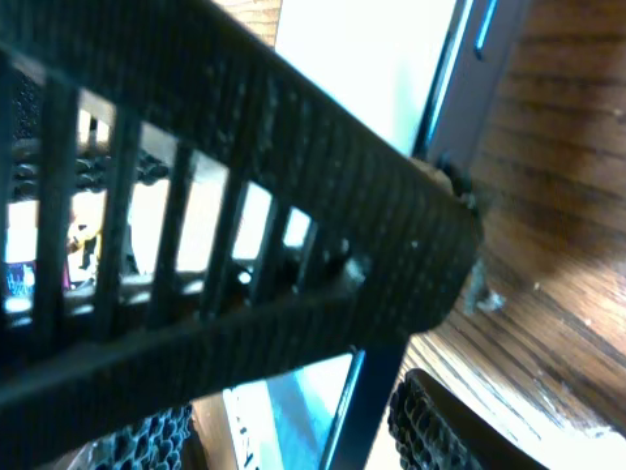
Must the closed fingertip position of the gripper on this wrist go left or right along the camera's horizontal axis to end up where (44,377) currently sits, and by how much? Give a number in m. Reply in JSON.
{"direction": "left", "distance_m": 0.020}

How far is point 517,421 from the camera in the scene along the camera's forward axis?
10.4cm

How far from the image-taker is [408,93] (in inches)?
2.06

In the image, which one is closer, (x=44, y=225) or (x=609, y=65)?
(x=44, y=225)

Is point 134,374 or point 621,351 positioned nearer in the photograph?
point 134,374

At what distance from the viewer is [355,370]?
0.205ft

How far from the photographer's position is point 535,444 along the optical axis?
101 millimetres

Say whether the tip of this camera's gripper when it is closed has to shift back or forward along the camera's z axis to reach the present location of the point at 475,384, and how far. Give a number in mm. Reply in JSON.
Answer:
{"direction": "forward", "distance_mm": 19}

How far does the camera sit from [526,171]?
0.319 ft

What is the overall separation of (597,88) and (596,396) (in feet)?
0.204

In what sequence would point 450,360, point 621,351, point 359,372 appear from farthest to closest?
1. point 450,360
2. point 621,351
3. point 359,372

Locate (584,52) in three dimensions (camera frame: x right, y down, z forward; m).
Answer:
(0.054, -0.036, 0.085)

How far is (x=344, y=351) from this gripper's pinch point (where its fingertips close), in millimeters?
51

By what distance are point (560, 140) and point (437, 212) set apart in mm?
62

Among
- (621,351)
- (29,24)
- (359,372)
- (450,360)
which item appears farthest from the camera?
(450,360)

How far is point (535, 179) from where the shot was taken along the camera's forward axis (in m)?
0.096

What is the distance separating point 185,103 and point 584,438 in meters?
0.104

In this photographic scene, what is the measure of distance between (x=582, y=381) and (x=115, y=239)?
0.316ft

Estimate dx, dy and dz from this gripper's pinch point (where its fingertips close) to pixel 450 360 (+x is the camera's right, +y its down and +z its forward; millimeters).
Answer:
(42, 1, 26)

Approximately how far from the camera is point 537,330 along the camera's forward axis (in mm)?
98

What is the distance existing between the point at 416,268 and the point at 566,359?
0.221 ft

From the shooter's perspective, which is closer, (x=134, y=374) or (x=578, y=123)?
(x=134, y=374)

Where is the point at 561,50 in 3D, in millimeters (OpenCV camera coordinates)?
(51, -38, 88)

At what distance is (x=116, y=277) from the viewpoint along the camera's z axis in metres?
0.039

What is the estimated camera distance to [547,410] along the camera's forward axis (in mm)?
98

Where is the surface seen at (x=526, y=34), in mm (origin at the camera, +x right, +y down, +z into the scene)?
(47, -44, 95)
